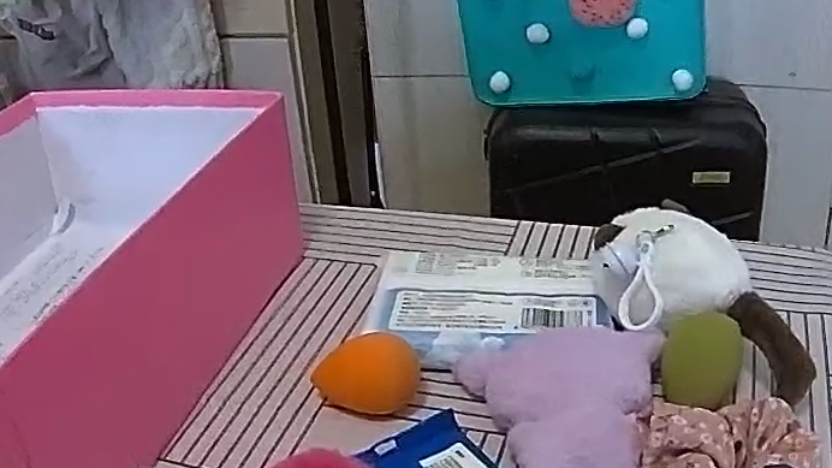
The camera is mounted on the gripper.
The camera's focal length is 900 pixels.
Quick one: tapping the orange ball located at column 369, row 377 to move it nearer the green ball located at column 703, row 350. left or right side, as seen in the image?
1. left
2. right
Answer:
1. left
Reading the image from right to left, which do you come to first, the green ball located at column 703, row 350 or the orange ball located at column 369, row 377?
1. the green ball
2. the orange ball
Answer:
1. the green ball
